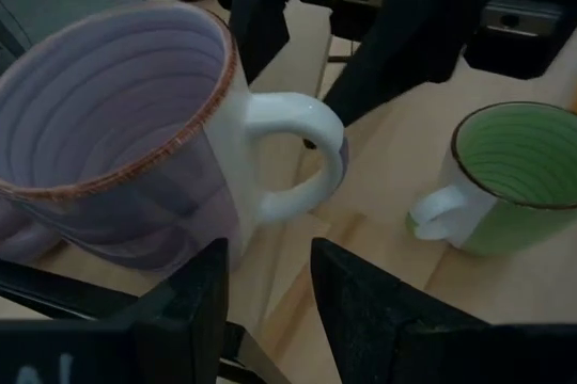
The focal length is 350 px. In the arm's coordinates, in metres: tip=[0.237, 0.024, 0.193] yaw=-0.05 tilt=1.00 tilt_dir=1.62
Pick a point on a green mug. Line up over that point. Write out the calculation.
Green mug: at (508, 201)
Where the gripper would land: (297, 372)
Offset right in the picture ≈ 0.134 m
Offset up in the picture ≈ 0.068 m
Picture right, in the arm's axes = (cos(yaw), sin(yaw)) = (cos(-0.05), sin(-0.05)) = (0.999, -0.050)
Picture up, in the arm's axes = (-sin(yaw), cos(yaw)) = (0.050, 0.999)
Move = offset right × picture right + offset up × picture up = 0.134 × (0.999, -0.050) + 0.068 × (0.050, 0.999) = (0.137, 0.061) m
Target = tip + move = (0.237, 0.024) + (0.137, 0.061) = (0.374, 0.085) m
Length of the move = √(0.137² + 0.061²) = 0.150 m
Lined up to begin with (within 0.02 m)? 0.150 ≥ 0.02, so no
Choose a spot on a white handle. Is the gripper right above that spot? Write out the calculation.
White handle: at (446, 198)
Where the gripper would land: (297, 372)
Offset right in the picture ≈ 0.110 m
Offset up in the picture ≈ 0.085 m
Picture right, in the arm's axes = (cos(yaw), sin(yaw)) = (cos(-0.05), sin(-0.05)) = (0.999, -0.050)
Picture up, in the arm's axes = (-sin(yaw), cos(yaw)) = (0.050, 0.999)
Move = offset right × picture right + offset up × picture up = 0.110 × (0.999, -0.050) + 0.085 × (0.050, 0.999) = (0.114, 0.079) m
Target = tip + move = (0.237, 0.024) + (0.114, 0.079) = (0.351, 0.103) m
Length of the move = √(0.114² + 0.079²) = 0.139 m
Lined up (within 0.02 m)? 0.139 ≥ 0.02, so no
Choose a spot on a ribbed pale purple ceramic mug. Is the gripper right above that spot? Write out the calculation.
Ribbed pale purple ceramic mug: at (123, 118)
Where the gripper would land: (297, 372)
Offset right in the picture ≈ -0.057 m
Offset up in the picture ≈ 0.059 m
Picture right, in the arm's axes = (cos(yaw), sin(yaw)) = (cos(-0.05), sin(-0.05)) = (0.999, -0.050)
Picture up, in the arm's axes = (-sin(yaw), cos(yaw)) = (0.050, 0.999)
Move = offset right × picture right + offset up × picture up = -0.057 × (0.999, -0.050) + 0.059 × (0.050, 0.999) = (-0.054, 0.062) m
Target = tip + move = (0.237, 0.024) + (-0.054, 0.062) = (0.183, 0.086) m
Length of the move = √((-0.054)² + 0.062²) = 0.082 m
Lined up (within 0.02 m)? 0.082 ≥ 0.02, so no
